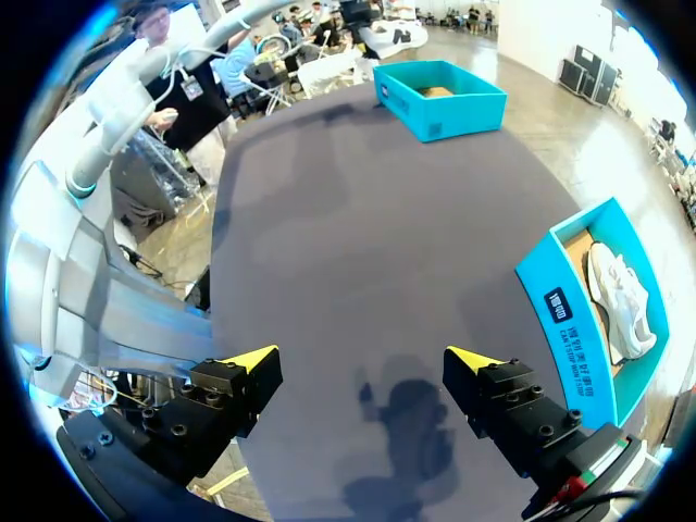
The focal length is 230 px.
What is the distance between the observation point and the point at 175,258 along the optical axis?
1.642 metres

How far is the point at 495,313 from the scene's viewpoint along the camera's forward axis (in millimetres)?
353

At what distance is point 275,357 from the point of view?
105mm

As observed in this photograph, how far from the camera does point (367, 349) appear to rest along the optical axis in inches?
14.51

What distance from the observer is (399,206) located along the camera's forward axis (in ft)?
1.560

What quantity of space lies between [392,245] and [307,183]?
0.289 m

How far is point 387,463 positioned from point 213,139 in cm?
130.3

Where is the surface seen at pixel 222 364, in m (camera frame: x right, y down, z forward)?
(-0.056, 0.039, 0.073)

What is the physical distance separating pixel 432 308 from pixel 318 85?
2429 mm

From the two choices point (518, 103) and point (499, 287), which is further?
point (518, 103)

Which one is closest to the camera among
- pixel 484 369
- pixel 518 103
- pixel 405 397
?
pixel 484 369

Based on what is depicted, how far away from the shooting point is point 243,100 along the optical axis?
2.487 m

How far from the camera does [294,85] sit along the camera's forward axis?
2.639 meters

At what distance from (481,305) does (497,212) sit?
0.711ft

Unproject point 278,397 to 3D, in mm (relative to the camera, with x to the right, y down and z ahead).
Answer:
(-155, 240, 353)

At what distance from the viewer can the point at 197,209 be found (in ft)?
5.918

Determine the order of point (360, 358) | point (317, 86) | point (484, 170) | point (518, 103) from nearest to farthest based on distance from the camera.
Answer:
point (360, 358) → point (484, 170) → point (518, 103) → point (317, 86)

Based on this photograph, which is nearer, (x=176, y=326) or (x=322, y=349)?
(x=322, y=349)

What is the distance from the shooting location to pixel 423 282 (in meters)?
0.400

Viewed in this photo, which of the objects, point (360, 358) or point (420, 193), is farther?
point (420, 193)

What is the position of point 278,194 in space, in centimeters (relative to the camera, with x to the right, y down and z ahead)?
(-22.2, -19.4, 55.5)

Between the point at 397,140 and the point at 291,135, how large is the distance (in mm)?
376

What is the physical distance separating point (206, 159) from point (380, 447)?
1.215 meters
